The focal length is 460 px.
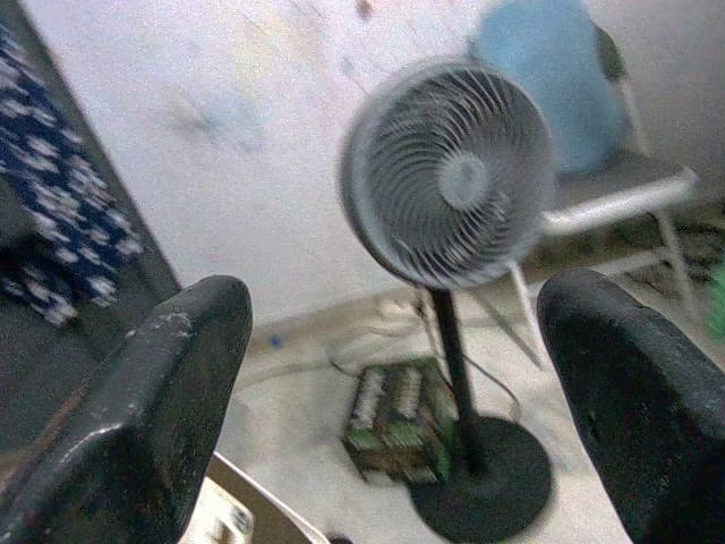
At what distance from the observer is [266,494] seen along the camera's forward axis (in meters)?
0.31

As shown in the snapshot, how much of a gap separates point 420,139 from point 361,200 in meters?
0.09

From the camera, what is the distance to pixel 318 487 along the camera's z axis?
964 millimetres

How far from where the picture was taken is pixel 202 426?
75 millimetres

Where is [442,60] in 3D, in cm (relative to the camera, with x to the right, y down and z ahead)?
(8.4, -22.9, 49.9)

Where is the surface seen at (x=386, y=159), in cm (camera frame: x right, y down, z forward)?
(2.4, -12.2, 50.1)

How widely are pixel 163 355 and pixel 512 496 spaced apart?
0.93m

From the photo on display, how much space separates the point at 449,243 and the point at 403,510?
1.964ft

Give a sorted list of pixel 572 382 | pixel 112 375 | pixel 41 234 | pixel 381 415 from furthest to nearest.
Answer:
pixel 381 415 > pixel 41 234 > pixel 572 382 > pixel 112 375

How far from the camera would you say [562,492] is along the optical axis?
2.777 feet

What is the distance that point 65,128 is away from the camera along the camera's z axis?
90.5cm

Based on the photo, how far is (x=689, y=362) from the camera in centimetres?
6.4

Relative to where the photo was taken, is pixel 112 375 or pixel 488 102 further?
pixel 488 102

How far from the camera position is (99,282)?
81.2 cm

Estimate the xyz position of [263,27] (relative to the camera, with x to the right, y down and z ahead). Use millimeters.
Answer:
(-237, -571, 1079)

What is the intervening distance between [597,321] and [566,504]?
0.91m

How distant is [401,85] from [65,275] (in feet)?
2.21

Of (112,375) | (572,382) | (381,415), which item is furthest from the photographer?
(381,415)

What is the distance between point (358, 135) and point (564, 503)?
756 mm

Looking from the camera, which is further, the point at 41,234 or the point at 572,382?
the point at 41,234

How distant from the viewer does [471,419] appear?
82.2 cm

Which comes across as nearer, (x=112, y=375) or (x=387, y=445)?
(x=112, y=375)

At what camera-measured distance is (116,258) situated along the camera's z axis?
94.3 centimetres
